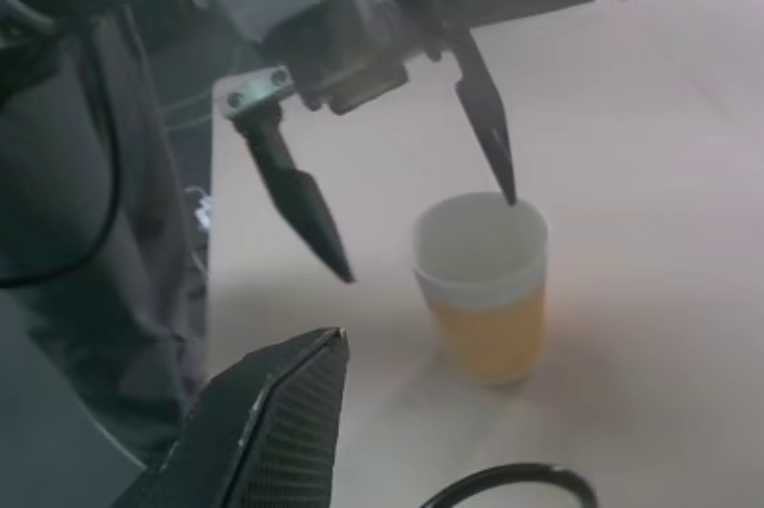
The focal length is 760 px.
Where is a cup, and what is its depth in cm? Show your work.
Location: (480, 247)
Endpoints: (481, 193), (481, 381)
Apparent size = 381 − 193 = 188 px
Physical size ≈ 9.9 cm
Distance from the camera = focal length × physical size / apparent size = 760 × 9.9 / 188 = 40.0 cm
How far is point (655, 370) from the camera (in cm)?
40.0
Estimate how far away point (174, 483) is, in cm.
6.6
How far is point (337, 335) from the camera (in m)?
0.10
